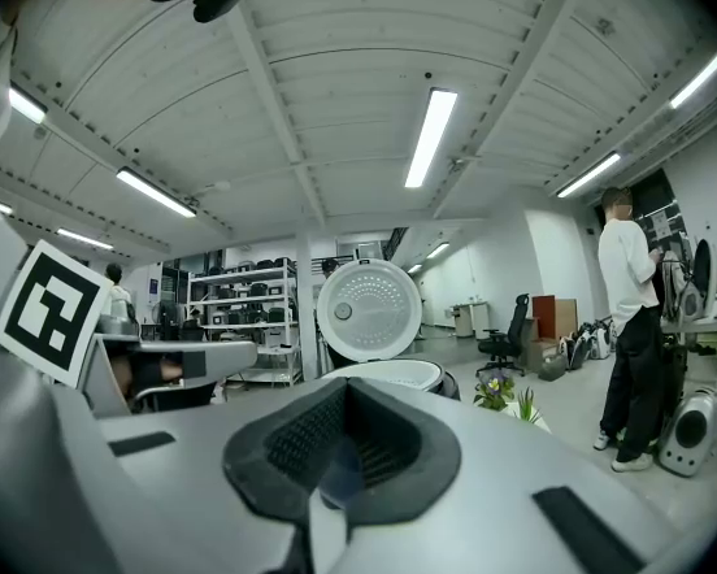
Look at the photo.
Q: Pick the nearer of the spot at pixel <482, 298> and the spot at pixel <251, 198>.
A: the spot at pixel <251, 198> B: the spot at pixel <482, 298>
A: A
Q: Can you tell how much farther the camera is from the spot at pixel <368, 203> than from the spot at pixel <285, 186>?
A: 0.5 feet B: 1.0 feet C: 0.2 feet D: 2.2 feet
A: D
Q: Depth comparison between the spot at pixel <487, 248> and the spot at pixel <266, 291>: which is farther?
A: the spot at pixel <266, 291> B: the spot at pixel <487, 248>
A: B
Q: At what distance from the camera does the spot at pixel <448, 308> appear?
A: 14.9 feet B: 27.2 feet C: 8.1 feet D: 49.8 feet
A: A
